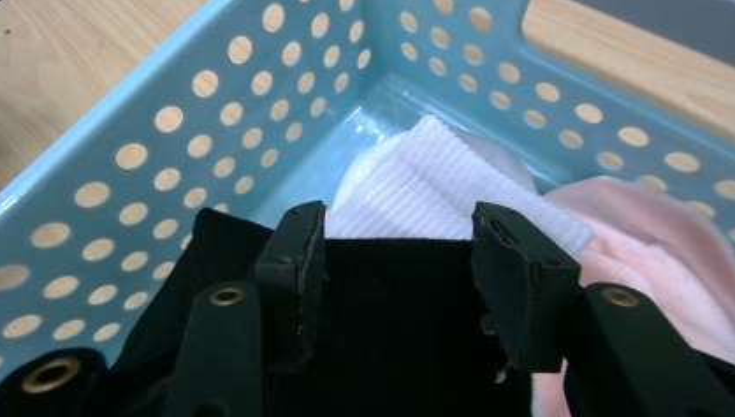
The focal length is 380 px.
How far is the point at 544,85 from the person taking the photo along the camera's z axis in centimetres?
13.0

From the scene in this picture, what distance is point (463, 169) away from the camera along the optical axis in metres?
0.133

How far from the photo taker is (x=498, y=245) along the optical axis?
0.273 feet

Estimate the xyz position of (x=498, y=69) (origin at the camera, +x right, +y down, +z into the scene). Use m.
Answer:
(0.047, -0.050, 0.138)

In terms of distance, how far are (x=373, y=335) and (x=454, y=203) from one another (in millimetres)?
52

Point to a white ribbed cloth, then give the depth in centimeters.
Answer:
[433, 185], 13.5 centimeters

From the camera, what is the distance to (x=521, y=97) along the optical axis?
14.0cm

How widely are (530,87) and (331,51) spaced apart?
0.247 feet

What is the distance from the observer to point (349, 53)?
15.7cm

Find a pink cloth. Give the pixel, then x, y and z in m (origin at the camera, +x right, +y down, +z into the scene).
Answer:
[644,241], at (0.093, 0.011, 0.128)

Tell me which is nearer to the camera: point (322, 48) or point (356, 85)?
point (322, 48)

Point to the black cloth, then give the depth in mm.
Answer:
(389,321), 117 mm

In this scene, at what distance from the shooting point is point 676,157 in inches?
4.57

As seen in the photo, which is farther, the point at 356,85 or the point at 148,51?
the point at 148,51

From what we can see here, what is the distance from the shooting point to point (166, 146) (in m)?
0.117

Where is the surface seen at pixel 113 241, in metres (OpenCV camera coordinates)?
(-0.082, 0.011, 0.122)

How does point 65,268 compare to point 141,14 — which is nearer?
point 65,268

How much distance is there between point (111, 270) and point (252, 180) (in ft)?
0.191

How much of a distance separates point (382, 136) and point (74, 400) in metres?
0.148

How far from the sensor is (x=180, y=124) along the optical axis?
11.6 cm
